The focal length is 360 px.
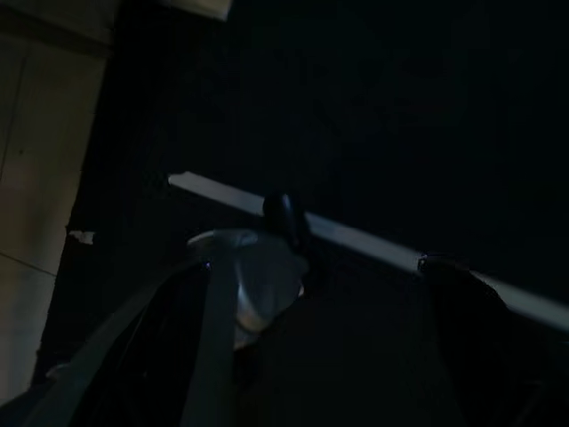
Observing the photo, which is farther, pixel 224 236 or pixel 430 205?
pixel 430 205

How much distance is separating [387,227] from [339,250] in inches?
3.56

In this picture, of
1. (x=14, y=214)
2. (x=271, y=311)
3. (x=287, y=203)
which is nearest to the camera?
(x=271, y=311)

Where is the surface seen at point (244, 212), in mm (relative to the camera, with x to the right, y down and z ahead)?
(-71, 7, 635)

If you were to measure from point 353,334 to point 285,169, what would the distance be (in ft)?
1.04

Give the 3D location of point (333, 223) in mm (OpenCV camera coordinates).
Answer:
(84, 27, 617)

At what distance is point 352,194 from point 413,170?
0.11 meters

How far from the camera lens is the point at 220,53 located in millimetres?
617

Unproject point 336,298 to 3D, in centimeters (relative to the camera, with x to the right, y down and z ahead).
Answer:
(9.1, 15.9, 63.0)

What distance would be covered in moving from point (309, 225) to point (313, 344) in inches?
8.59

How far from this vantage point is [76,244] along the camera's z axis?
696mm

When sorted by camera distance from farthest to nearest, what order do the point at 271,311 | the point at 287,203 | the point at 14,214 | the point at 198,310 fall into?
the point at 14,214 → the point at 287,203 → the point at 271,311 → the point at 198,310

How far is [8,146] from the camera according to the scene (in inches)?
28.55

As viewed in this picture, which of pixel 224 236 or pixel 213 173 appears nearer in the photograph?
pixel 224 236

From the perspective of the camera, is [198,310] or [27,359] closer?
[198,310]

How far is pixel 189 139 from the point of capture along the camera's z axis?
64.3 centimetres

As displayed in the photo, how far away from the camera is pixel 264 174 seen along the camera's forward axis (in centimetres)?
62.3

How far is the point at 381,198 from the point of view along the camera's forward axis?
605 millimetres

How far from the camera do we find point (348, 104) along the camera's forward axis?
596 mm

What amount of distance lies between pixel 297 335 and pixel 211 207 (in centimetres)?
27.9

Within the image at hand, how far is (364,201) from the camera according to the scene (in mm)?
608

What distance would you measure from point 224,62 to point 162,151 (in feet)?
0.64

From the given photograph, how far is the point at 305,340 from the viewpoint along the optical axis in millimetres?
645
